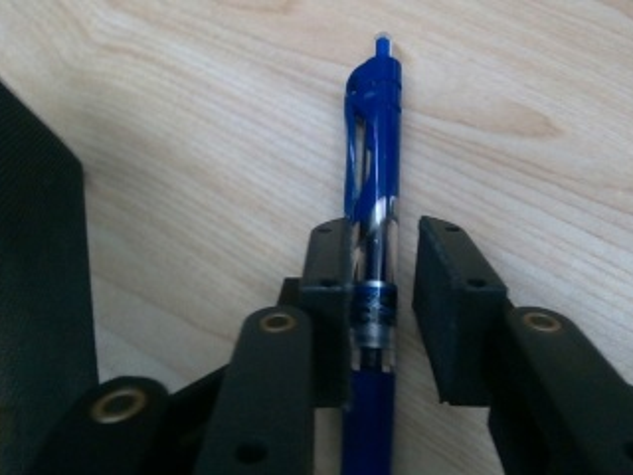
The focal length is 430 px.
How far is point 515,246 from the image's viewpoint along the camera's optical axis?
111mm

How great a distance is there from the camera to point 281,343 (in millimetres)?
65

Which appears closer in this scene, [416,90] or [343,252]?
[343,252]

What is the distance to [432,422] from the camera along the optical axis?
100 millimetres

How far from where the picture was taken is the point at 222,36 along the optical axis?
141mm

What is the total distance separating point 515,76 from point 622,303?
72 mm

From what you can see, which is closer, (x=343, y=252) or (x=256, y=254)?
(x=343, y=252)

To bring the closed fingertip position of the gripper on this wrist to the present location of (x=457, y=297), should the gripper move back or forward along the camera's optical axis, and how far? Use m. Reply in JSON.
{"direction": "back", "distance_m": 0.040}

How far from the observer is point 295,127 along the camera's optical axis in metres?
0.128

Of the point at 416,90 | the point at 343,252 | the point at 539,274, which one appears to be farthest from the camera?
the point at 416,90

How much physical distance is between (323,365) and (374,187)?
49 mm

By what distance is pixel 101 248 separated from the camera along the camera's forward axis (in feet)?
0.399

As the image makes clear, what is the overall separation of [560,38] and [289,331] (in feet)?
0.422

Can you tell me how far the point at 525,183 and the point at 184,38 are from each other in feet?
0.380

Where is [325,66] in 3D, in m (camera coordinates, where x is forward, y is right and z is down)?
(0.134, 0.003, -0.054)

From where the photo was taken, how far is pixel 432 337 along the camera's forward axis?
0.276ft

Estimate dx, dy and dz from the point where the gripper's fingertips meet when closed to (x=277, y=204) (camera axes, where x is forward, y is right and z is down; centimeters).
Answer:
(1.0, -2.6, -1.8)

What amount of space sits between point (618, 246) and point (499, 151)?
0.132 ft

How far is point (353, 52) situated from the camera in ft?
0.444

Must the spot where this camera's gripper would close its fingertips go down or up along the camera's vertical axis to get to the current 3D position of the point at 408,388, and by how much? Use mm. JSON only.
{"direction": "down", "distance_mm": 28}

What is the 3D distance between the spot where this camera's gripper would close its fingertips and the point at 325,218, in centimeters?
2.0

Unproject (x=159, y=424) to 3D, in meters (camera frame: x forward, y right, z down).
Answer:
(0.056, -0.020, 0.024)

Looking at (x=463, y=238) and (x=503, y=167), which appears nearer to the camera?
(x=463, y=238)

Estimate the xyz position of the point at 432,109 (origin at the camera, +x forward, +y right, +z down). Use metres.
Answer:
(0.126, 0.035, -0.038)

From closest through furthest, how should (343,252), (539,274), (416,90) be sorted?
(343,252)
(539,274)
(416,90)

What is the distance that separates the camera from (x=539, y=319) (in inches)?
2.71

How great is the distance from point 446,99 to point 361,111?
2.9 centimetres
